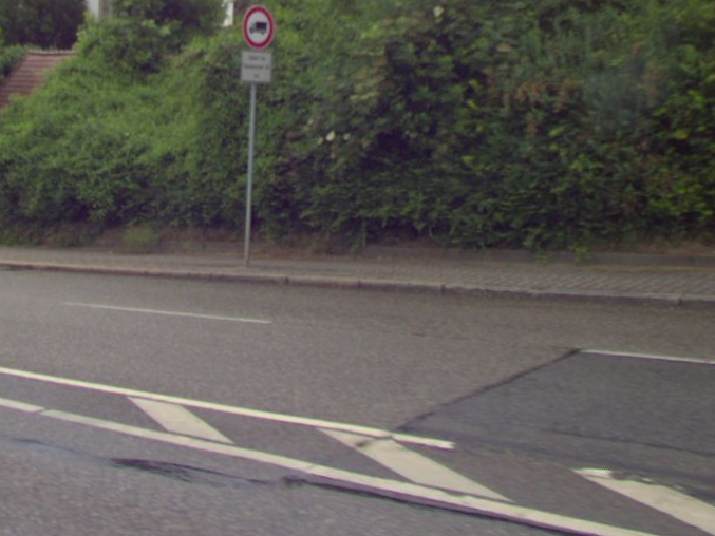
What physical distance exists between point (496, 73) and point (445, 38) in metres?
0.96

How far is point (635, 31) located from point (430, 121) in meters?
2.72

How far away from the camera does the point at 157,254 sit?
17.5 meters

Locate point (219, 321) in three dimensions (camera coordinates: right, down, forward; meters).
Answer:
(-1.43, 0.54, 10.87)

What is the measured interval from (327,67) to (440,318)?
6334 millimetres

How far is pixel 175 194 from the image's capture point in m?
17.2

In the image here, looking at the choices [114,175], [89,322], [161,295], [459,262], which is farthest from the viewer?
[114,175]

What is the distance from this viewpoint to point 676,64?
12717mm

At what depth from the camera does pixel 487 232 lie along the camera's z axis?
47.4 feet

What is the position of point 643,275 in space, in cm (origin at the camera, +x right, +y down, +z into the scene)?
(331, 5, 1346)

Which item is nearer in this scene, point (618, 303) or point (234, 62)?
point (618, 303)

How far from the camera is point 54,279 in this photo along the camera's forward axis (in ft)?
53.1

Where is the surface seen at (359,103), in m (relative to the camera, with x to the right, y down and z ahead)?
(0.01, -2.25, 14.98)

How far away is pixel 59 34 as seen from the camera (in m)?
34.5

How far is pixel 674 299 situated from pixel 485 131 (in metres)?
3.64

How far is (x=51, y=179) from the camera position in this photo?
18672mm

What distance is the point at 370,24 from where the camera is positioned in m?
14.6

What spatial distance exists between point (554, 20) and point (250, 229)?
501 centimetres

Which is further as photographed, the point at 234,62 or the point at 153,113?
the point at 153,113

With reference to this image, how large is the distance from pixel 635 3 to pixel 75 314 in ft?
27.2

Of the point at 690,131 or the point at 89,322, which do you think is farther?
the point at 690,131

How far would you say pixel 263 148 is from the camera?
16.0 meters

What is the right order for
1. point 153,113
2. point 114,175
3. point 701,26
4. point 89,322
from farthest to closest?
point 153,113 → point 114,175 → point 701,26 → point 89,322
